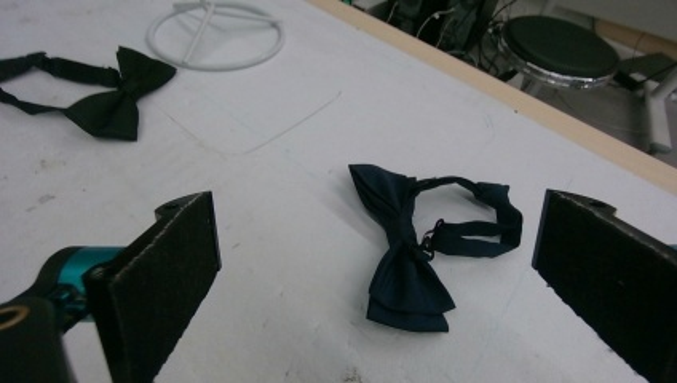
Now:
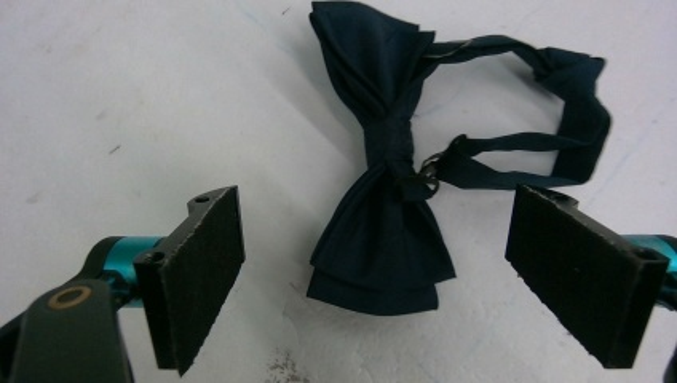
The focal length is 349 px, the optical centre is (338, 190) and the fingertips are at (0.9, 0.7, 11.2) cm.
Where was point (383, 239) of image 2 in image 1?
[407, 281]
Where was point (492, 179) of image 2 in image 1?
[466, 246]
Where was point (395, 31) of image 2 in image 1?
[394, 177]
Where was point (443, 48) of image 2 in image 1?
[422, 182]
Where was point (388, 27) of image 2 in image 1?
[391, 176]
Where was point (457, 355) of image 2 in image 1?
[469, 366]
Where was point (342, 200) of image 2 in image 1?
[379, 264]
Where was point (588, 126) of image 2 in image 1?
[511, 219]
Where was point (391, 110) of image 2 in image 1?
[401, 214]
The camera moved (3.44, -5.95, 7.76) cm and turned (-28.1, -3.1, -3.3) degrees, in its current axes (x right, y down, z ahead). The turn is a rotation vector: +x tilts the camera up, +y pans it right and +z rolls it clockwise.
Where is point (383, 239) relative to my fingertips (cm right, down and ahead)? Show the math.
Match in image 1: (407, 281)
Lens distortion: small
With the camera's turn undone = (407, 281) rotated by (28.1, 3.1, 3.3) degrees = (426, 111)
Parallax in y = 111 - 239 = -128 px
Pixels from centre = 111 - 190 = -79 px
Depth = (focal length * move down - pixels from centre * move ahead) / parallax = (349 * (-5.95) - (-79) * 7.76) / (-128) = (-2076.55 - (-613.04)) / (-128) = -1463.51 / (-128) = 11.4 cm
Right of the camera = (x - centre x) * depth / focal length = (383 - 338) * 11.4 / 349 = 1.5 cm
Down from the camera = (y - centre y) * depth / focal length = (239 - 190) * 11.4 / 349 = 1.6 cm
Offset = (right, down, depth) - fingertips = (1.5, 1.6, 11.4) - (0.9, 0.7, 11.2) = (0.6, 0.9, 0.2) cm
If I closed now, would that point be between the fingertips? yes
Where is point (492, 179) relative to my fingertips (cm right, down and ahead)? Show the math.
Match in image 1: (466, 246)
Lens distortion: small
With the camera's turn undone = (466, 246) rotated by (28.1, 3.1, 3.3) degrees = (495, 78)
Parallax in y = 78 - 179 = -101 px
Pixels from centre = 78 - 190 = -112 px
Depth = (focal length * move down - pixels from centre * move ahead) / parallax = (349 * (-5.95) - (-112) * 7.76) / (-101) = (-2076.55 - (-869.12)) / (-101) = -1207.43 / (-101) = 12.0 cm
Right of the camera = (x - centre x) * depth / focal length = (492 - 338) * 12.0 / 349 = 5.3 cm
Down from the camera = (y - centre y) * depth / focal length = (179 - 190) * 12.0 / 349 = -0.4 cm
Offset = (right, down, depth) - fingertips = (5.3, -0.4, 12.0) - (0.9, 0.7, 11.2) = (4.4, -1.1, 0.8) cm
If I closed now, would that point be between the fingertips? maybe
